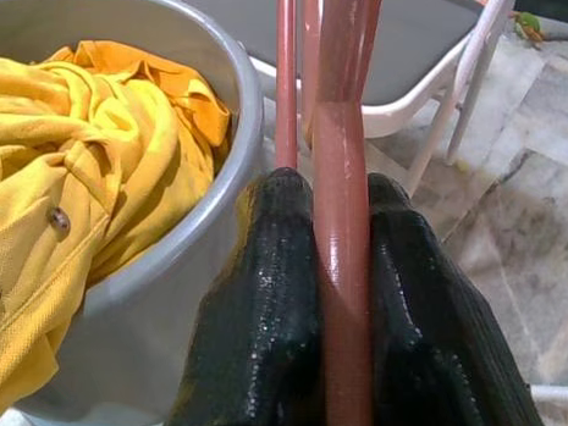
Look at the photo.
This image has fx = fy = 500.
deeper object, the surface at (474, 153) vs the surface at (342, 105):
surface at (474, 153)
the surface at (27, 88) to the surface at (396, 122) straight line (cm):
40.3
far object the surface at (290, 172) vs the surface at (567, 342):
surface at (567, 342)
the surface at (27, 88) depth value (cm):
35.3
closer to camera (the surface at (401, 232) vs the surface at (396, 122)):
surface at (401, 232)
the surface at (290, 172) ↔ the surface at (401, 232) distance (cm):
2.4
